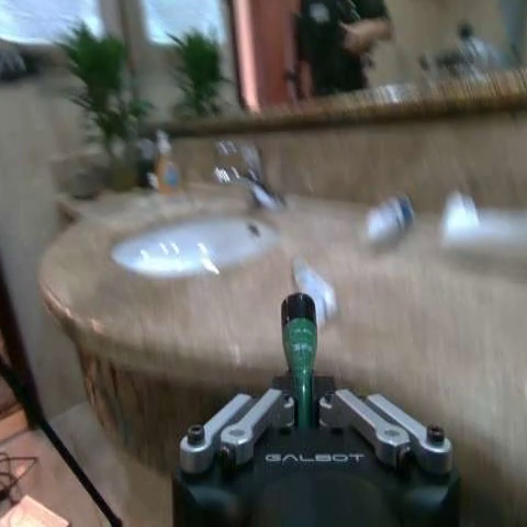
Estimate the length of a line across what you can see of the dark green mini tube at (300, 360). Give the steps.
Physical span ≈ 1.6 cm
Edge pixels: (287, 360), (314, 360)
Span in the image = 314 - 287 = 27 px
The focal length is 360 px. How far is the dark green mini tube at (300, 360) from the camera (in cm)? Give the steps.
Depth = focal length · physical span / span in the image = 360 · 1.6 / 27 = 21.3 cm
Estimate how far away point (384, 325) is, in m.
0.365
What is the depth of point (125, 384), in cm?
47.2
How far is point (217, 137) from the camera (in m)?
1.172
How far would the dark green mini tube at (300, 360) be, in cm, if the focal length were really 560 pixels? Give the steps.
Depth = focal length · physical span / span in the image = 560 · 1.6 / 27 = 33.2 cm
